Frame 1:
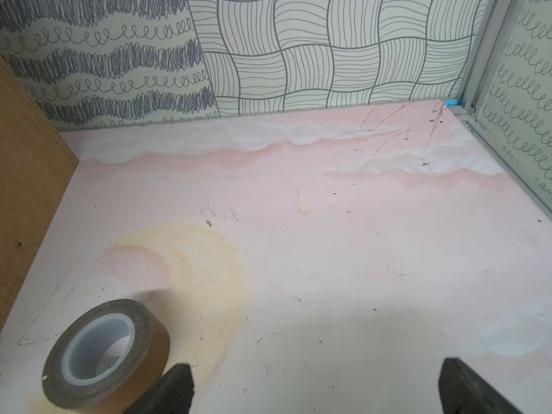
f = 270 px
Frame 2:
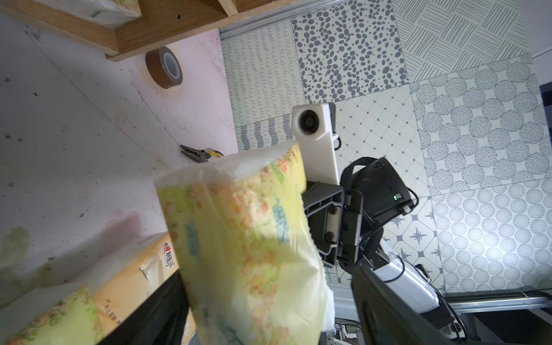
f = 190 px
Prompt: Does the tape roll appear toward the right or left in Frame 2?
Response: Left

